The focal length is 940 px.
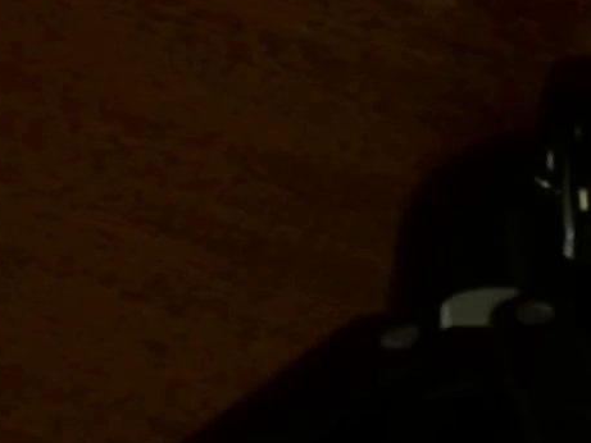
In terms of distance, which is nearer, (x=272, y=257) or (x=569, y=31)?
(x=569, y=31)

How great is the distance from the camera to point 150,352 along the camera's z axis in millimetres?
303

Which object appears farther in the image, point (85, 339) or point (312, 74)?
point (85, 339)

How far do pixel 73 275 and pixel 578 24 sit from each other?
0.539 feet

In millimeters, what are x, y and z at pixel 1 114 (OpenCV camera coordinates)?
(-78, -29, 264)

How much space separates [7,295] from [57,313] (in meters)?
0.016

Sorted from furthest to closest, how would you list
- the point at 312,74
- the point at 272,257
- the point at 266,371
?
1. the point at 266,371
2. the point at 272,257
3. the point at 312,74

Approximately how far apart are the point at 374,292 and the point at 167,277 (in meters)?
0.061

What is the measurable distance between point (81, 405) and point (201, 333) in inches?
2.17

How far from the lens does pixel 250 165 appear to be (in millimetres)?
258

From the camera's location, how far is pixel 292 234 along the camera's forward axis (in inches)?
10.52

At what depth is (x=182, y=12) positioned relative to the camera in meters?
0.236

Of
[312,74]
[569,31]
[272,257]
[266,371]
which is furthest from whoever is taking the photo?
[266,371]

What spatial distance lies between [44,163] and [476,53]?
0.124 meters

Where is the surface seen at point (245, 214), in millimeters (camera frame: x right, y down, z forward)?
(-13, -2, 267)

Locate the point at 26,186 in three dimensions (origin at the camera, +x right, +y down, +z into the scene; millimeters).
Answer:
(-74, -10, 276)

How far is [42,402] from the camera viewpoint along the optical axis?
0.324 m

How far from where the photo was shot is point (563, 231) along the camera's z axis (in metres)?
0.157

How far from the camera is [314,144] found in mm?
250

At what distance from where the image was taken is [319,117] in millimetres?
245

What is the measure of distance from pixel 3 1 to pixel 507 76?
127mm

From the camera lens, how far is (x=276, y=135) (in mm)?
250
